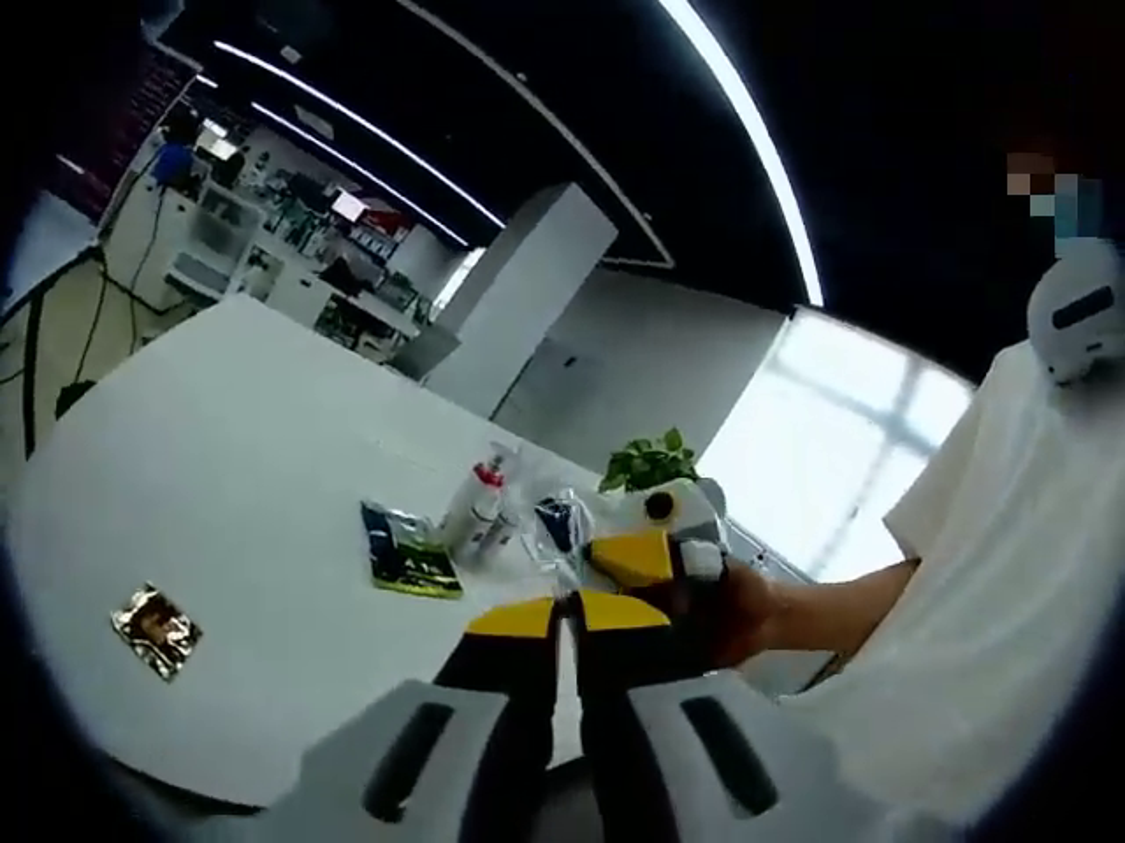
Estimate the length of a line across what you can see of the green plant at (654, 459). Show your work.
Physical size ≈ 31.6 cm
Edge pixels: (607, 468), (693, 452)
Size in pixels = √((693 − 607)² + (468 − 452)²) = 87 px
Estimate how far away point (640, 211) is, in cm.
278.2
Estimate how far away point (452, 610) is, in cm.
37.1
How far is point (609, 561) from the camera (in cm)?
14.8
